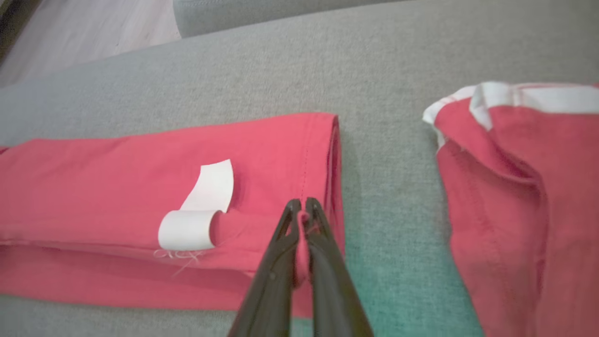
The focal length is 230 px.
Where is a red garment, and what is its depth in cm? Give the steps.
Position in the image: (92, 190)
Endpoints: (161, 133), (179, 308)
Span in pixels = sqrt((179 - 161)^2 + (308 - 133)^2) = 176 px
Physical span ≈ 12.6 cm
Depth = focal length * physical span / span in pixels = 230 * 12.6 / 176 = 16.5 cm
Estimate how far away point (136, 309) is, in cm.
15.1
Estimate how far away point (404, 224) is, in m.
0.129
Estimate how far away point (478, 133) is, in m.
0.104
